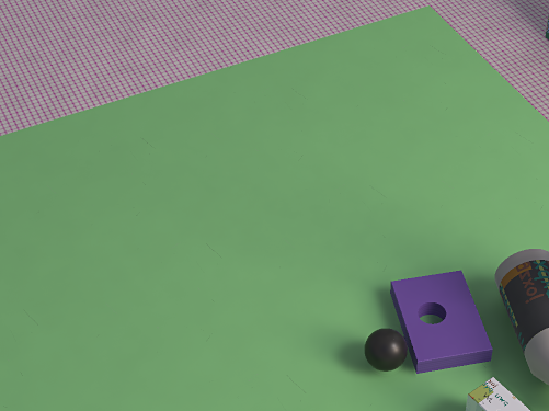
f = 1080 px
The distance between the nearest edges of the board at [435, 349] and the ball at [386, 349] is 0.5 centimeters.
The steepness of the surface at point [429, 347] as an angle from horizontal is 0 degrees.
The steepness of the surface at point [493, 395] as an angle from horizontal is 0 degrees.
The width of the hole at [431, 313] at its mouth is 2.7 centimeters.
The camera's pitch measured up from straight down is 46 degrees.
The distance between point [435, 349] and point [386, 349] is 5.2 centimeters.
